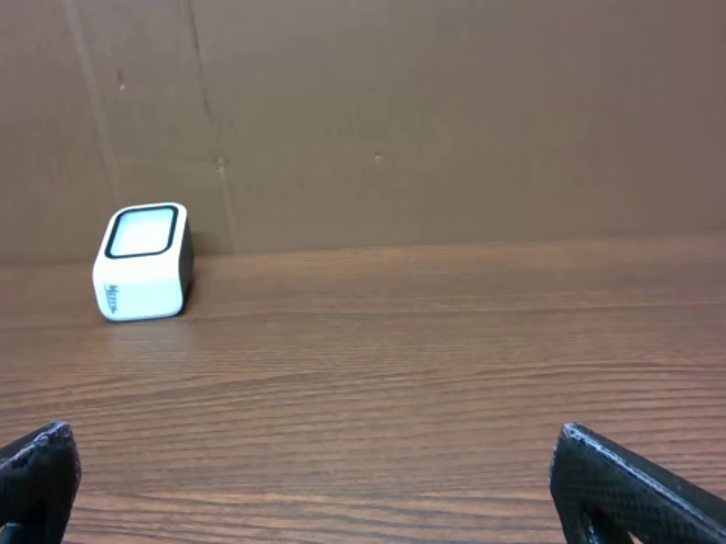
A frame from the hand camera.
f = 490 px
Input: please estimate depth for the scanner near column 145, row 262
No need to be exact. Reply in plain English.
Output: The estimated depth of the scanner near column 145, row 262 from the camera is 19 inches.
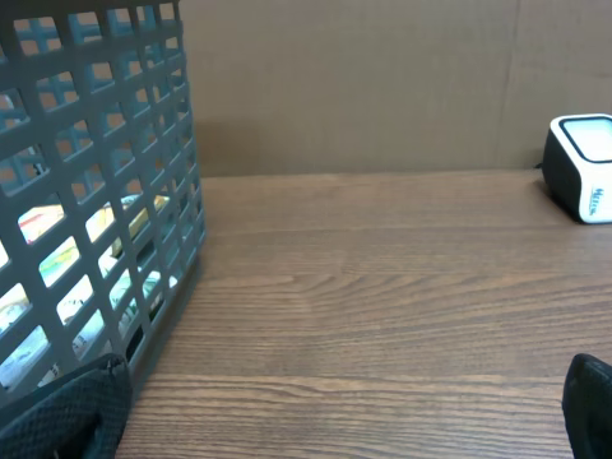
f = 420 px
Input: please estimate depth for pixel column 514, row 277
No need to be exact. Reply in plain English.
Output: The estimated depth of pixel column 514, row 277 from the camera is 15 inches.
